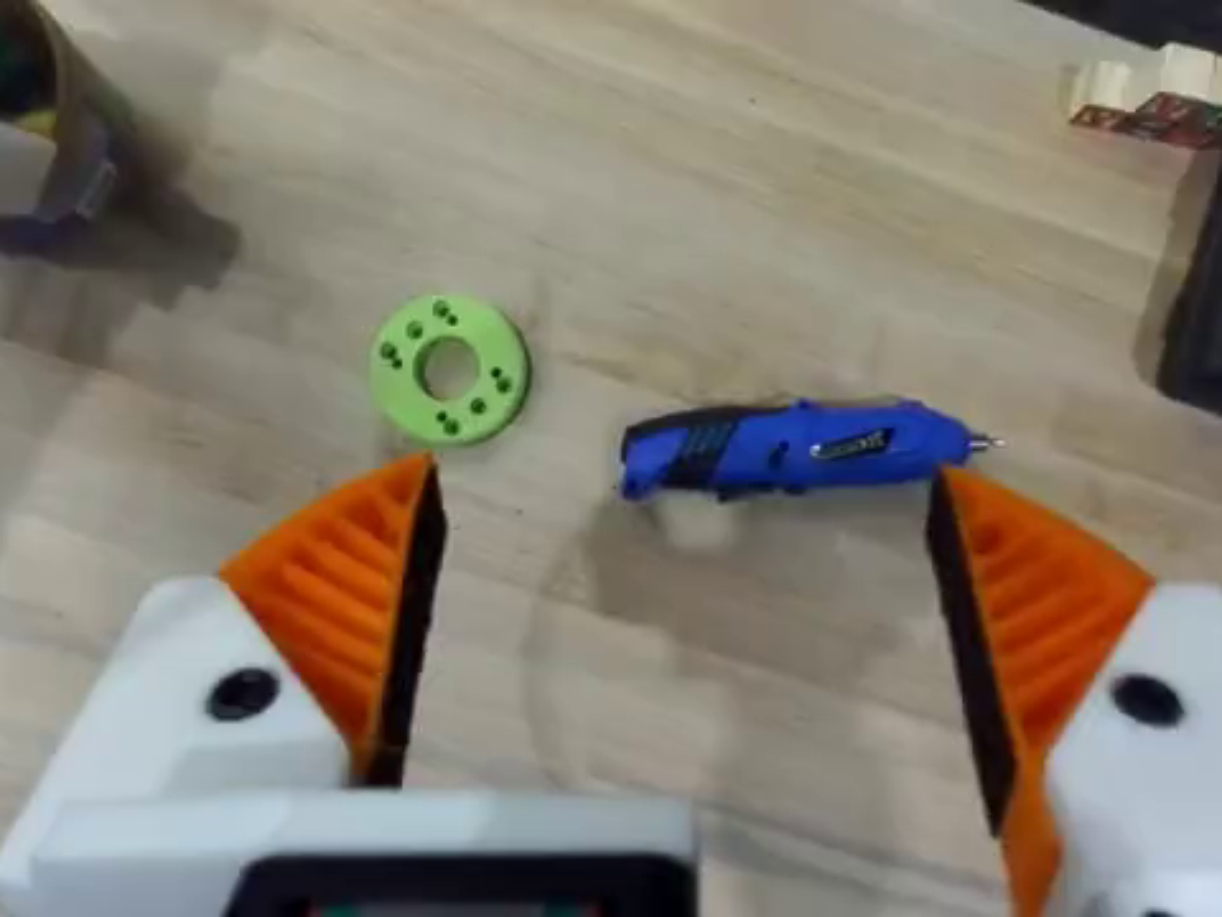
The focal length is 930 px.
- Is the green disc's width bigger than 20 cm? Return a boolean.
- false
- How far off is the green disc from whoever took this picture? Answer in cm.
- Measured from the camera, the green disc is 54.3 cm away.
